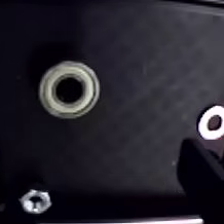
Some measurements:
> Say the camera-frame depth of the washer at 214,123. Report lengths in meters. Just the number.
0.265
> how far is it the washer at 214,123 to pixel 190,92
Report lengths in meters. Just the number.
0.032
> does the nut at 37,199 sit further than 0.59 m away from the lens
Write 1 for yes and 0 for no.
0
